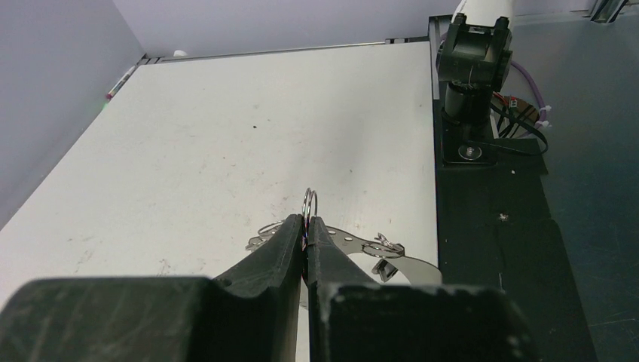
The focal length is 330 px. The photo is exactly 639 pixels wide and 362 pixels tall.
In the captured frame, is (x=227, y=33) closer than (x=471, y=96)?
No

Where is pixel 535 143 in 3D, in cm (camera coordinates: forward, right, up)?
(44.5, 30.0, 5.7)

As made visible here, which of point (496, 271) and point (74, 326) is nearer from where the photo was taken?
point (74, 326)

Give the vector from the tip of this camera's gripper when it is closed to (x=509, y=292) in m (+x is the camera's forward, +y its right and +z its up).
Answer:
(0.190, 0.206, -0.096)

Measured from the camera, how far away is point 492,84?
1.290ft

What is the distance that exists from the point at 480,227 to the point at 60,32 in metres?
0.86

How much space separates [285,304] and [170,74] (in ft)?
2.70

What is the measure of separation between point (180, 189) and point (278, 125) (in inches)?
7.74

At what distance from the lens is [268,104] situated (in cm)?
62.1

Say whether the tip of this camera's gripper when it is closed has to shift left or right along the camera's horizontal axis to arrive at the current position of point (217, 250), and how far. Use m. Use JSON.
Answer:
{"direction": "left", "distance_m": 0.132}

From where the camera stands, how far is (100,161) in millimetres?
615

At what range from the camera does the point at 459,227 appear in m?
0.39

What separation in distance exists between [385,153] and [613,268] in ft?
0.96

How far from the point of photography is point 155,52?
880 mm

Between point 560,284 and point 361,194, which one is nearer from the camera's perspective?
point 560,284

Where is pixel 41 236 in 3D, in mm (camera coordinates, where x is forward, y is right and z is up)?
(524, -450, -83)

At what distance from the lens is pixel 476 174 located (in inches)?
17.11

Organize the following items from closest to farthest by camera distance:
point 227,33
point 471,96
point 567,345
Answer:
point 567,345
point 471,96
point 227,33

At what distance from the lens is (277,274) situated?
0.266 feet

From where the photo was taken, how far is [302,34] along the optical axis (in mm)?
764

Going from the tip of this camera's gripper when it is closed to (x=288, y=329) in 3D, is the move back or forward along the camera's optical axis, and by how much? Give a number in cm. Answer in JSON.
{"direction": "back", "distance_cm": 6.0}

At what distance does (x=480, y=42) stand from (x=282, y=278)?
15.82 inches

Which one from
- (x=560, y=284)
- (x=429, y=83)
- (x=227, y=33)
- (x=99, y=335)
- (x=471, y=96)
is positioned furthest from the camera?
(x=227, y=33)

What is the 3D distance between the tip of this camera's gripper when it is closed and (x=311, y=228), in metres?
0.02

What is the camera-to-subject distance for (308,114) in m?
0.58

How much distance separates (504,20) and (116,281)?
0.45 m

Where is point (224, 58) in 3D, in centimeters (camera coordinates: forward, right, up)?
(76.4, -22.0, 29.8)
